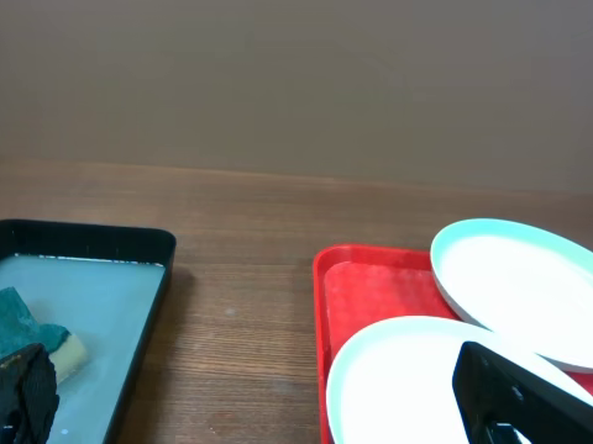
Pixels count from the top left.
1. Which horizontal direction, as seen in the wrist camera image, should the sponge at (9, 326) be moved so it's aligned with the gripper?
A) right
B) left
A) right
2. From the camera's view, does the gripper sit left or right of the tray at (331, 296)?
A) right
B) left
B) left
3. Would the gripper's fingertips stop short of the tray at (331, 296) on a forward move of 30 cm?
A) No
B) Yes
A) No
